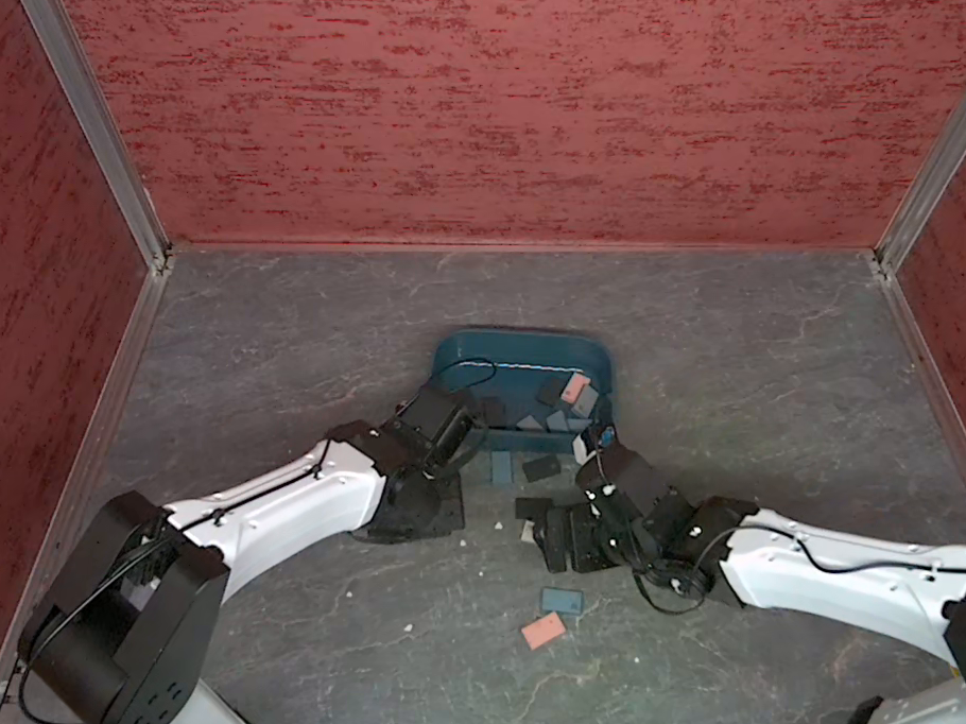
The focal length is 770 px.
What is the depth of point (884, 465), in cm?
99.6
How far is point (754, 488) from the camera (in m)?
0.990
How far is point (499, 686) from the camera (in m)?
0.825
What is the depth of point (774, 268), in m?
1.221
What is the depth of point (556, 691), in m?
0.823
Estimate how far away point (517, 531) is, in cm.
93.0
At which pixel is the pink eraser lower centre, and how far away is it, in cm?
(549, 628), 85.4 cm
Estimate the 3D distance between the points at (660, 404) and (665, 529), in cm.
39.5
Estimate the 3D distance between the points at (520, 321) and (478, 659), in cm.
48.3
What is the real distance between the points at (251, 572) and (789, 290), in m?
0.943
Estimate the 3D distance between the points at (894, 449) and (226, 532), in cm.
87.4
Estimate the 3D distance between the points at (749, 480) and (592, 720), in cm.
36.4
